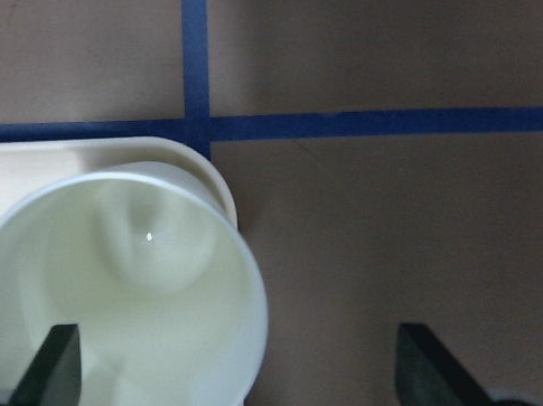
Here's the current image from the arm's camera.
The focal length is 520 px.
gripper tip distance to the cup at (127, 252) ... 2.7 inches
